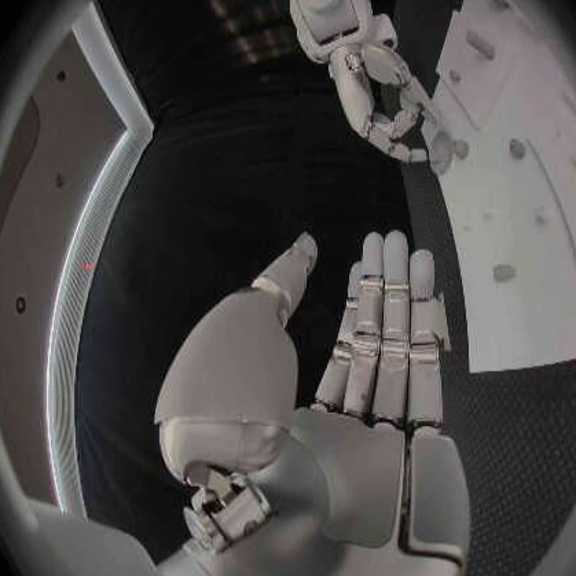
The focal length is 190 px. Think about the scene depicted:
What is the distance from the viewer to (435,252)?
25.5 centimetres

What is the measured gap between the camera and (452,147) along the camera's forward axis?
0.173 metres

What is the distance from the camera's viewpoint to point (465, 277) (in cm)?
16.3

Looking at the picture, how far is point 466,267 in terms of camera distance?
161mm

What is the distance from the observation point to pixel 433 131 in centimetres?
21.9

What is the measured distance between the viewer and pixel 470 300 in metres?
0.151

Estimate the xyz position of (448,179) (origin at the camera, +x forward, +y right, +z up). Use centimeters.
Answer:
(19.4, 22.9, 13.3)

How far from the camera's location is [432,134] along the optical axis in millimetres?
225

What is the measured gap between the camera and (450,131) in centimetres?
17.2

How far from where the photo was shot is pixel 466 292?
0.160 meters
